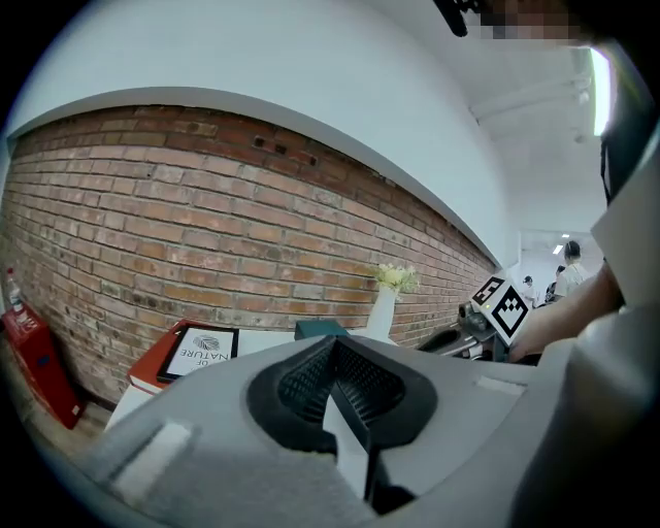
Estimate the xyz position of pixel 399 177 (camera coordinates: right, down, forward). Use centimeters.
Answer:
(27.8, -34.3, 57.1)

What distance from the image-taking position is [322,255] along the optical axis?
0.567 metres

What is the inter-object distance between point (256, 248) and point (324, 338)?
0.449 meters

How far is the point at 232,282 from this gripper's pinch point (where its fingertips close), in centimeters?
46.9

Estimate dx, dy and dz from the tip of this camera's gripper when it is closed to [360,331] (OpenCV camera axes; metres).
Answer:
(0.119, 0.269, 0.554)

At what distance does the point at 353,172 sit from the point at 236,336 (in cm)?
69.3

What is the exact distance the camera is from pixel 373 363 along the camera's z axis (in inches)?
2.50

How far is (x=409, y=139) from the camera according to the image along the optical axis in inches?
19.79

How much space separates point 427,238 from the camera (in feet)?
2.740

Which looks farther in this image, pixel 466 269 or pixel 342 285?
pixel 466 269

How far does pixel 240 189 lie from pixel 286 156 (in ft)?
0.627

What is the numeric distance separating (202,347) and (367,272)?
61.9cm

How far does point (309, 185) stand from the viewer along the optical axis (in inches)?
20.29

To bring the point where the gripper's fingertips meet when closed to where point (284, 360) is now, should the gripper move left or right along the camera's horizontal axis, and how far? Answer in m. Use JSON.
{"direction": "left", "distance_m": 0.032}

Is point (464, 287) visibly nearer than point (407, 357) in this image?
No

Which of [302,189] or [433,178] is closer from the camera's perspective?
[302,189]

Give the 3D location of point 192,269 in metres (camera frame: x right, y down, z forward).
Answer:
(-0.434, 0.028, 0.386)

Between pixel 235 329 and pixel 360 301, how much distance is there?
0.492 m

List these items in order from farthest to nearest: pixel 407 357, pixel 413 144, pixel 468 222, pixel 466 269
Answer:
pixel 466 269
pixel 468 222
pixel 413 144
pixel 407 357

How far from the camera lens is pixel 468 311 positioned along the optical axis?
196mm

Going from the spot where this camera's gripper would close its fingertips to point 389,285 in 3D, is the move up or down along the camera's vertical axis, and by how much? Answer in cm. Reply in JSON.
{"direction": "down", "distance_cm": 3.5}

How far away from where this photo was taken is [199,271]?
397 mm

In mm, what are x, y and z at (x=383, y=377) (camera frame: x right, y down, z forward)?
(22, 52, 58)

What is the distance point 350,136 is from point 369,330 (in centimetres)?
69.0

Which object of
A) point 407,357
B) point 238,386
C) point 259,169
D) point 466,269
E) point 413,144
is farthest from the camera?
point 466,269

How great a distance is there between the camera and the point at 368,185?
0.617 metres

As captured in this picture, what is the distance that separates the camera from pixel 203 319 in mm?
411
